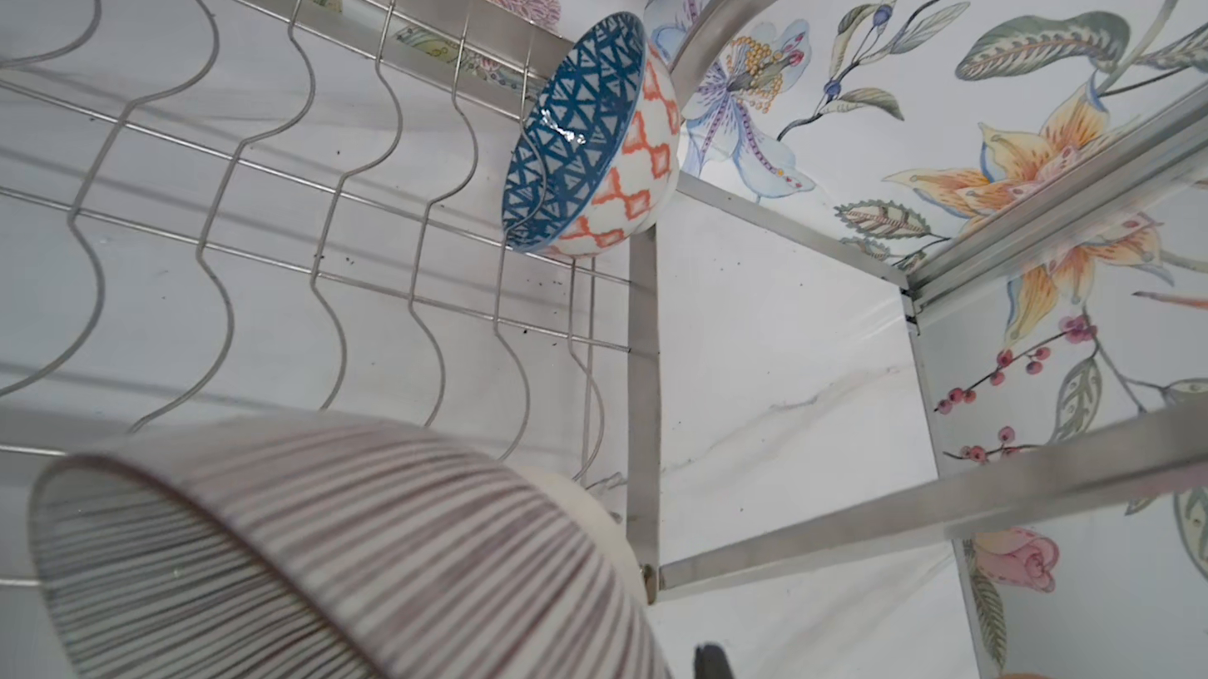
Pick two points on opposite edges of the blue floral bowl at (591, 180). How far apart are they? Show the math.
True size ≈ 11.0 cm
Opposite edges: (573, 256), (630, 13)
Apparent size = √((630 - 573)² + (256 - 13)²) = 250 px
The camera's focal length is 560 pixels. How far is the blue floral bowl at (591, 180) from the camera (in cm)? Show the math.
Distance from the camera = focal length × true size / apparent size = 560 × 11.0 / 250 = 24.6 cm
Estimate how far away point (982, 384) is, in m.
0.52
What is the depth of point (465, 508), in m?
0.07
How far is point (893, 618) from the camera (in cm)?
37.3
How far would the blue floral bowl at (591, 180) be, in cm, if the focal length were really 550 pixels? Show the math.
Distance from the camera = focal length × true size / apparent size = 550 × 11.0 / 250 = 24.2 cm
